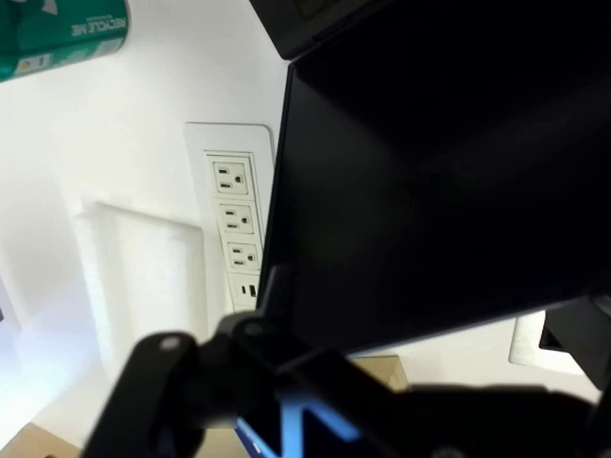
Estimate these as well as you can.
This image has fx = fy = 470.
The Euclidean distance from the lid at [463, 172] to the surface at [25, 277] measures 0.53 metres.
The distance between the lens and the surface at [319, 270] is 0.19 metres.
The distance from the camera to the surface at [160, 43] minus the distance to the lid at [463, 172] comes out to 0.18 metres.
